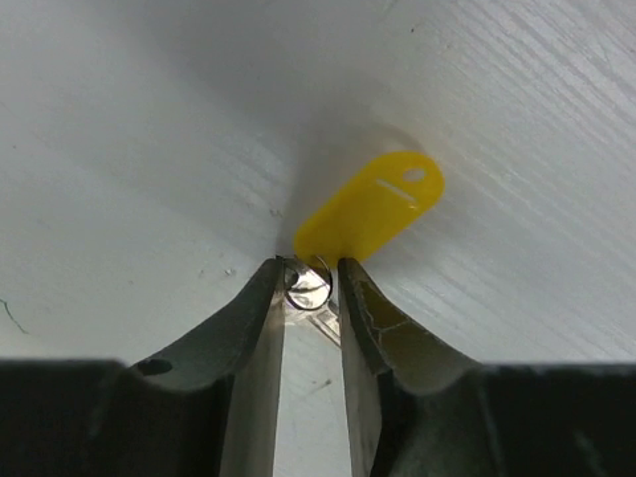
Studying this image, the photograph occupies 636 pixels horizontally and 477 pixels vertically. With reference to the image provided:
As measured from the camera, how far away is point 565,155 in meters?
0.13

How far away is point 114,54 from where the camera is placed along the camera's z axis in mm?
135

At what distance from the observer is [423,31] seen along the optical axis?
122 millimetres

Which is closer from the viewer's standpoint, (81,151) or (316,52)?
(316,52)

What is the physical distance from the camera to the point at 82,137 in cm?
14.7

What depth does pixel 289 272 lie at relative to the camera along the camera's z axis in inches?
6.13

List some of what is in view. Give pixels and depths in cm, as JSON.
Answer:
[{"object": "yellow-tagged key", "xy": [370, 210], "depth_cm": 14.2}]

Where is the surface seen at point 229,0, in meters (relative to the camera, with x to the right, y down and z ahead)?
(-0.022, -0.059, 0.125)

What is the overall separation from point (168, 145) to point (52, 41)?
0.134 feet

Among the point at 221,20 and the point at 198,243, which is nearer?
the point at 221,20

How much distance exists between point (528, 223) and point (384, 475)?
0.10m

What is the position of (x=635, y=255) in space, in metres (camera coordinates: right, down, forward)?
(0.086, 0.004, 0.140)

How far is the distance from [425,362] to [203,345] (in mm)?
36

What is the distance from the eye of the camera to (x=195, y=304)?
0.552 ft

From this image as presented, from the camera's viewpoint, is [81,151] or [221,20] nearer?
[221,20]

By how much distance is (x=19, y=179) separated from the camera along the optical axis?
15.7 centimetres

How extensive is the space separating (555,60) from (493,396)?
11.2 centimetres

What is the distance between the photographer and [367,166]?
13.7 centimetres
